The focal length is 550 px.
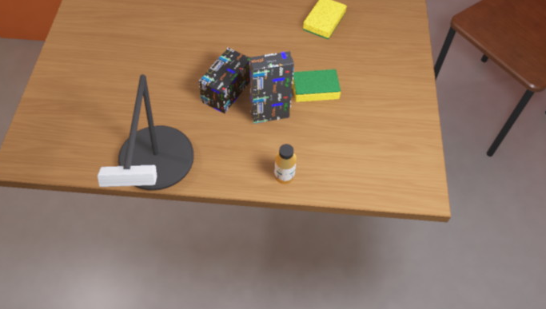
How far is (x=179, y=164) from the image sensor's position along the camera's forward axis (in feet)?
3.934

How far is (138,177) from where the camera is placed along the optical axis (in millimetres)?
902

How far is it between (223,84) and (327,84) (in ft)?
0.823

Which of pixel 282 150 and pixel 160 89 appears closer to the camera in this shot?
pixel 282 150

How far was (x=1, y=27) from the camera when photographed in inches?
101.29

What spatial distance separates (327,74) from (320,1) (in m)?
0.261

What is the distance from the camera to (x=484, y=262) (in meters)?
2.086

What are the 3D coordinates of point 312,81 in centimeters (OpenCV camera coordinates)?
(9.3, -17.6, 131.8)

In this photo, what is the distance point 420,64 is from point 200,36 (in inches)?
22.42

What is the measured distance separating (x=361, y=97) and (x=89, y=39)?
2.329ft

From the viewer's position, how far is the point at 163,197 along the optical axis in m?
1.196

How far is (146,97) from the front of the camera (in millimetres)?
1108

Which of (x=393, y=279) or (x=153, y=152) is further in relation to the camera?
(x=393, y=279)

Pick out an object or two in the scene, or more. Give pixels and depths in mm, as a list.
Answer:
- bottle (284, 164): 1138 mm
- sponge (324, 17): 1440 mm
- box (225, 81): 1250 mm

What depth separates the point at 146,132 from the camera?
124.2cm

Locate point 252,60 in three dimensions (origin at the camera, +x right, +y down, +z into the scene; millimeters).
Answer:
(-43, -195, 1139)

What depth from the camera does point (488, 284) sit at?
6.693ft

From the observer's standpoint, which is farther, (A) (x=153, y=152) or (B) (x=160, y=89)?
(B) (x=160, y=89)
